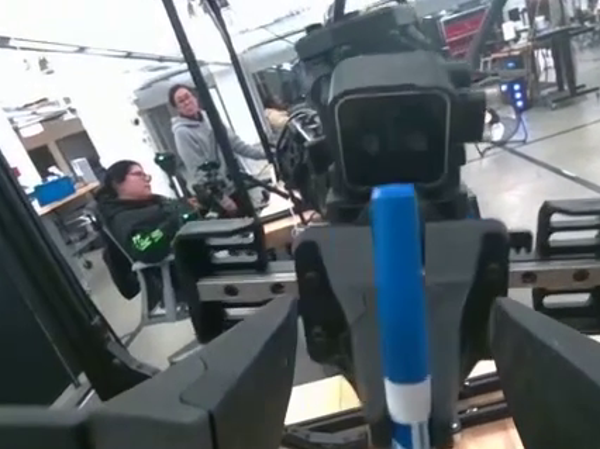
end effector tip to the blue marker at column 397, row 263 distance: 1.5 centimeters
